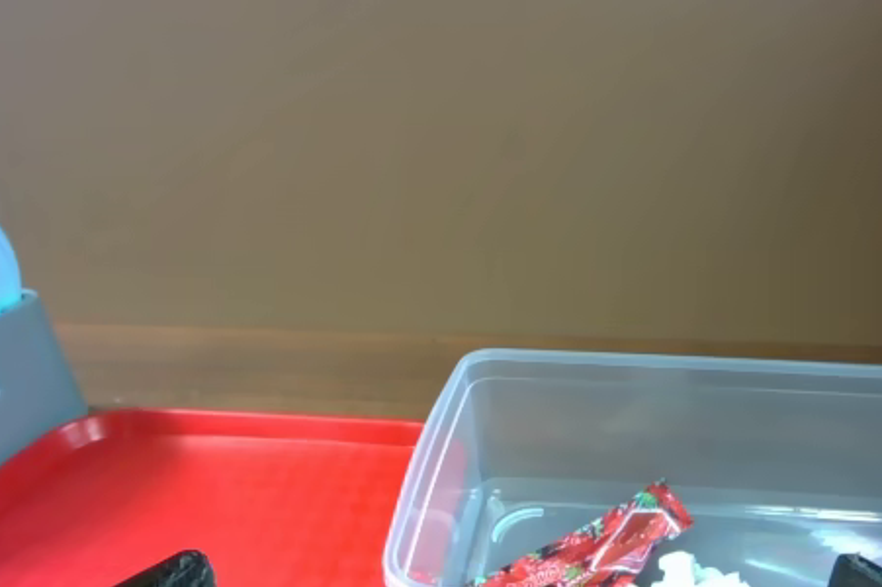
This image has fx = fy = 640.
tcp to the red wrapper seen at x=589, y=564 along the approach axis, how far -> Roughly 17.6 cm.
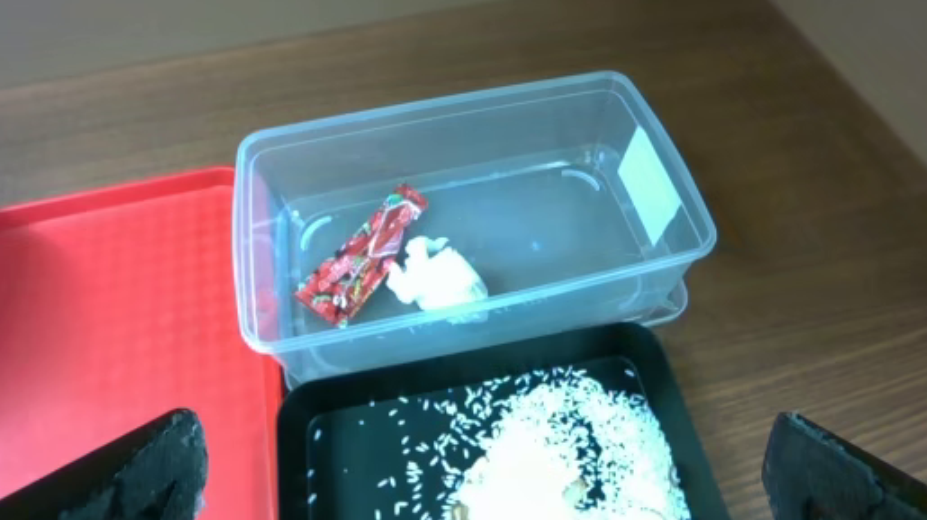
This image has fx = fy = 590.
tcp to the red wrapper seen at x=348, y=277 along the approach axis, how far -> Roughly 33.1 cm.
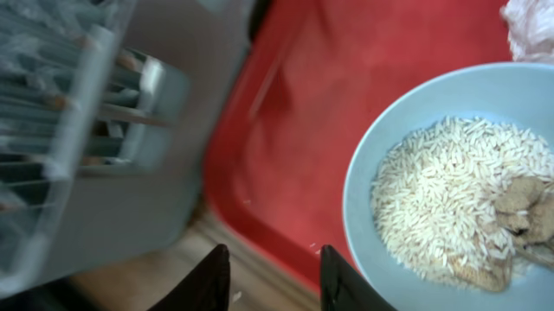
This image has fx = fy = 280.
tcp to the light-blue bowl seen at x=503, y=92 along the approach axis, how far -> Roughly 5.4 cm.
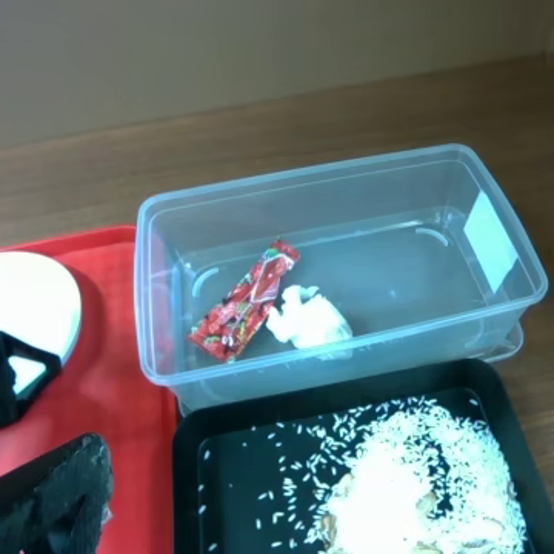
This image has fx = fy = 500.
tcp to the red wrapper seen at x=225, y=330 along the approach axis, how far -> Roughly 32.3 cm.
